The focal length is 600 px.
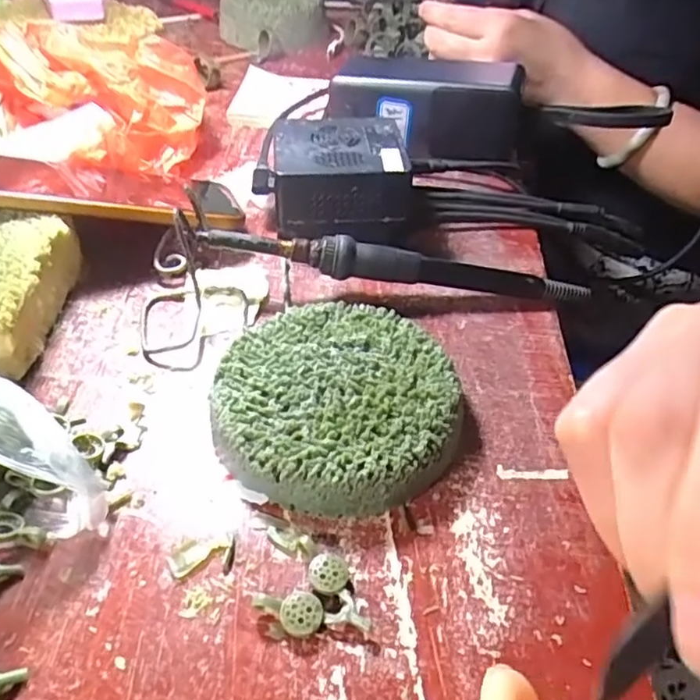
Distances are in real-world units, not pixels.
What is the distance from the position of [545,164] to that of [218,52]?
34.6cm

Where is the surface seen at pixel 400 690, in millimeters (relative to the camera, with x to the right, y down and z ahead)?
(16, 106, 186)

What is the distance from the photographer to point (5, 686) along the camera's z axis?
0.179 metres

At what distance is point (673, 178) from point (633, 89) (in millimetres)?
79

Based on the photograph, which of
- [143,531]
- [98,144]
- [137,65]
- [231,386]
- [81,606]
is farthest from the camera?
[137,65]

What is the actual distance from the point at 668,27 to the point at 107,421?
0.515 metres

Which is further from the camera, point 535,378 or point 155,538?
point 535,378

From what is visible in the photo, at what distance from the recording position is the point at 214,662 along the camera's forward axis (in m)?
0.190

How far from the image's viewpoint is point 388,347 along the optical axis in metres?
0.263

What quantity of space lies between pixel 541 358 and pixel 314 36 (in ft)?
1.531

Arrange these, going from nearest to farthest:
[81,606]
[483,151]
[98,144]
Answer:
[81,606] → [98,144] → [483,151]

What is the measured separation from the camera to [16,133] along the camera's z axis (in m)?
0.397

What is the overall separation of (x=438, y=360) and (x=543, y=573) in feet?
0.307

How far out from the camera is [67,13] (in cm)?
50.9

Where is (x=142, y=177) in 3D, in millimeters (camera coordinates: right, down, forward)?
(-133, -110, 382)

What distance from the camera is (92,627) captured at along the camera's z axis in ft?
0.644

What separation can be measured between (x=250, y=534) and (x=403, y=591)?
59 mm

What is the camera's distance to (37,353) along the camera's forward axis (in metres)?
0.277

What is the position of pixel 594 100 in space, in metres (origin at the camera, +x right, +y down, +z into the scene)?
(0.200, -0.205, 0.501)

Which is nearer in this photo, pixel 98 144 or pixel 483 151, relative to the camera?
pixel 98 144

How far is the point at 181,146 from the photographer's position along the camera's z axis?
40.5 cm

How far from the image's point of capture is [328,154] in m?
0.344

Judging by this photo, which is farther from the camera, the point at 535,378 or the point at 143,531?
the point at 535,378
